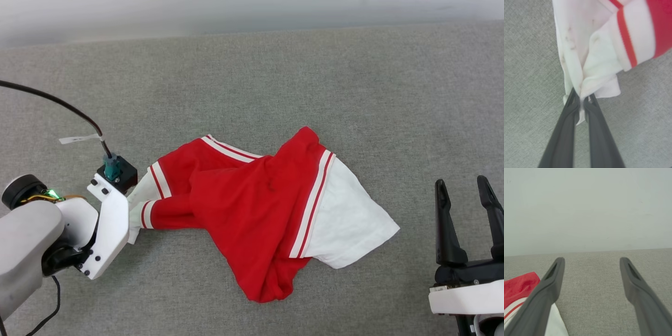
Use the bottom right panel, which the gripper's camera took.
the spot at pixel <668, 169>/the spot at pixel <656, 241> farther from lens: The spot at pixel <656, 241>.
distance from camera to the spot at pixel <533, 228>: 628 millimeters.
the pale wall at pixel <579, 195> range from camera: 543 millimeters.
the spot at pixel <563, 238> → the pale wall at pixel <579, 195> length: 200 millimeters.
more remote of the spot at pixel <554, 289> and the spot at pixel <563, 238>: The spot at pixel <563, 238>.
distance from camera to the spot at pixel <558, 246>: 652 millimeters.
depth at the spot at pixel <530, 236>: 647 millimeters.
